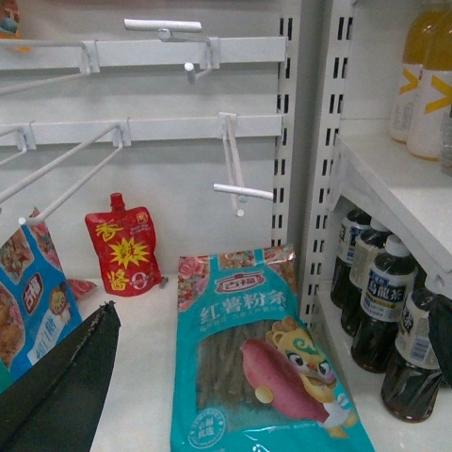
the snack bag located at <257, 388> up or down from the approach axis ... down
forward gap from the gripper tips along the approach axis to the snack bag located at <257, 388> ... 19.1 centimetres
